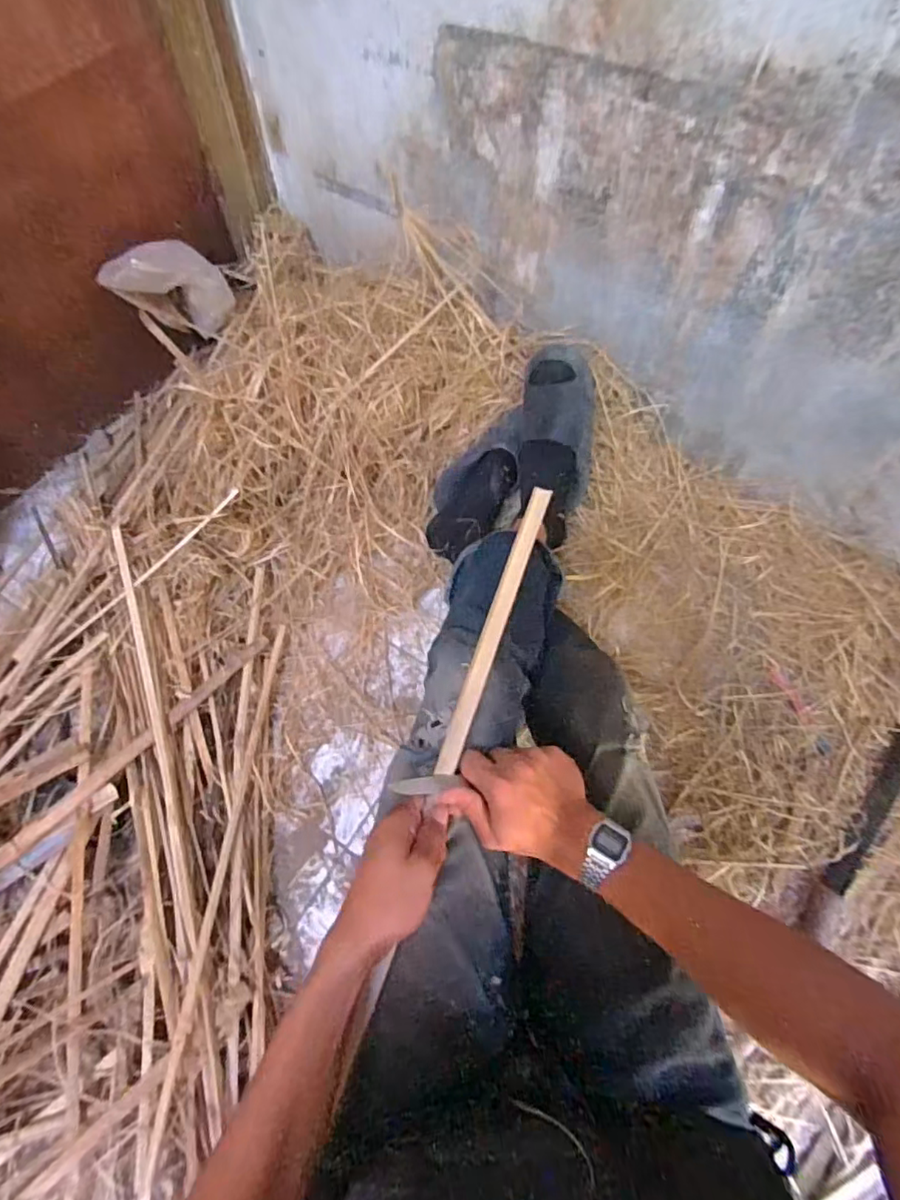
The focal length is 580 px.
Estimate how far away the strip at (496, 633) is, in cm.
58.2
